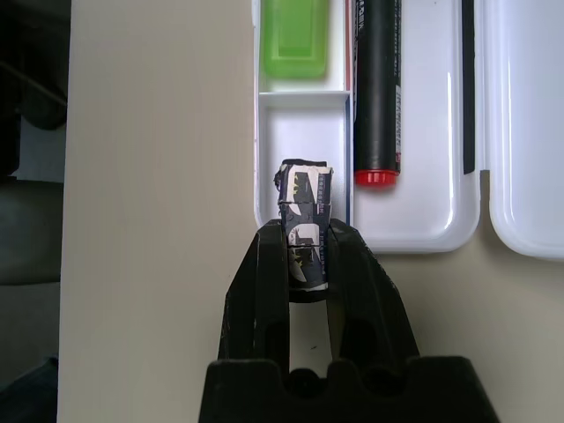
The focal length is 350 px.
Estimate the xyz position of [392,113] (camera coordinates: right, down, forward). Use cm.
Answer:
(4.5, -3.7, 13.4)

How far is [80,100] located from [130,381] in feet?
0.416

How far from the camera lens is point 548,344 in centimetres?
13.9

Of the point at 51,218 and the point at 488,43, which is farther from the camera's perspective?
the point at 51,218

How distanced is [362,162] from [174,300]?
0.098 metres

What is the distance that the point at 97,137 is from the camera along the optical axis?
0.508 ft

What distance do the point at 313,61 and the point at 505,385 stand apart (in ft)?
0.501

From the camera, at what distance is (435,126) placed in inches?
5.64

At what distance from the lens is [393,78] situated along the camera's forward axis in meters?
0.134

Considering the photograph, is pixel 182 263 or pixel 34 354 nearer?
pixel 182 263

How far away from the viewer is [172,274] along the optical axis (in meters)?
0.151

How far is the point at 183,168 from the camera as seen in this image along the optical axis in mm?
152

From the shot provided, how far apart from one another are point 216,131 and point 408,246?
0.094m

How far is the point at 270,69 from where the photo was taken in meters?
0.141

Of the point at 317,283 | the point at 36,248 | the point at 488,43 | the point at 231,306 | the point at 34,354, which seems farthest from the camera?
the point at 34,354

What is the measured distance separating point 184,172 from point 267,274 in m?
0.078

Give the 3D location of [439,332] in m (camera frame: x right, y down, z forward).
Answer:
(0.067, 0.051, 0.143)

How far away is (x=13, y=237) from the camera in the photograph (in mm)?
287

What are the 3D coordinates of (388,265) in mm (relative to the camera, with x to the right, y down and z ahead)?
(47, 23, 146)

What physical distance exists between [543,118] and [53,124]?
38.26 inches

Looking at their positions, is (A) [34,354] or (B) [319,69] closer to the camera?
(B) [319,69]

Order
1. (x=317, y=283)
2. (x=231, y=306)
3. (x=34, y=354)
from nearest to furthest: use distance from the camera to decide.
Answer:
(x=231, y=306)
(x=317, y=283)
(x=34, y=354)

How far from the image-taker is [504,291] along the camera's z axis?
0.141 m
